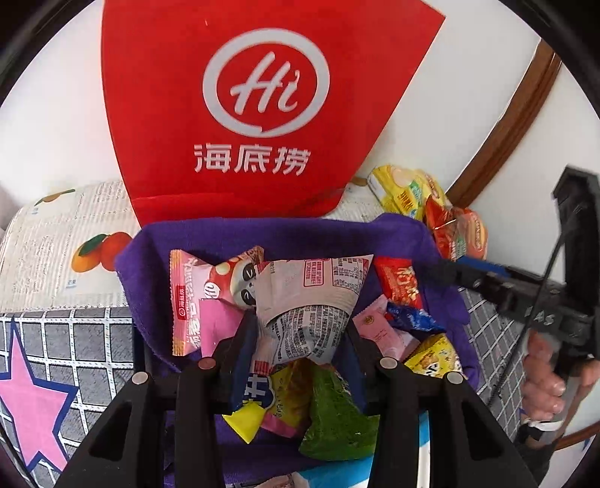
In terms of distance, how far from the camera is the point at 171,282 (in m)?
0.16

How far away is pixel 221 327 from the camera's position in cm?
13.1

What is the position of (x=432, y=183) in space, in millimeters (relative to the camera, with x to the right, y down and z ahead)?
(246, -139, 344)

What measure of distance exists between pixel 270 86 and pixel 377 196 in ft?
0.89

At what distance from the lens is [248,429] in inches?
4.68

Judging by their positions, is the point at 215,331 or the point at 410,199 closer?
the point at 215,331

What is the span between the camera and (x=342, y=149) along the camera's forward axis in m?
0.18

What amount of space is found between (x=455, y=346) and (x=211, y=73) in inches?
13.53

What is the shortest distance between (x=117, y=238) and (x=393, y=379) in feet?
0.88

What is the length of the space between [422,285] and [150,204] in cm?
31.7

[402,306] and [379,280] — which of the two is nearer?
[402,306]

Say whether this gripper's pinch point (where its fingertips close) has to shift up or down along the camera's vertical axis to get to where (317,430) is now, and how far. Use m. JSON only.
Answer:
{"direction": "down", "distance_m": 0.068}

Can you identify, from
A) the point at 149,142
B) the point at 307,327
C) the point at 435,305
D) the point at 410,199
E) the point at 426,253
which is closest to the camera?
the point at 307,327

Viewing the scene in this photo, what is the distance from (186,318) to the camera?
14.7 cm

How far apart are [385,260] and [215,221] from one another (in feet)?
0.62

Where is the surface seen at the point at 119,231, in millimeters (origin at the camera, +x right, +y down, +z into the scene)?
(-194, -32, 199)

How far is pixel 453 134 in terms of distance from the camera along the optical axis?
0.34 m

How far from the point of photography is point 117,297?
0.540 ft

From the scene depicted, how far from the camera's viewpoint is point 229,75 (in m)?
0.10

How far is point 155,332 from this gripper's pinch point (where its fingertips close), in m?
0.10

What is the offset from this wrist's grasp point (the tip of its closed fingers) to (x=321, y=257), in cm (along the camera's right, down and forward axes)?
(2.7, -3.8, 11.0)

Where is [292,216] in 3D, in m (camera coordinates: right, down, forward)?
(-0.004, -0.049, 0.248)

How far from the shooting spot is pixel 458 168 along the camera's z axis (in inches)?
17.91

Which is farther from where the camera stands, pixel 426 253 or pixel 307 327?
pixel 426 253

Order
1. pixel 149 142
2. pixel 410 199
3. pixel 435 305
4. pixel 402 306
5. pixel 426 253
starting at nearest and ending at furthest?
pixel 149 142
pixel 402 306
pixel 435 305
pixel 426 253
pixel 410 199

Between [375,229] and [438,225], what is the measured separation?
0.384ft

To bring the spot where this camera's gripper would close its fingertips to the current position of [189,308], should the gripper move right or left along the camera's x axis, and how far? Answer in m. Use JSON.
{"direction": "left", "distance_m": 0.073}
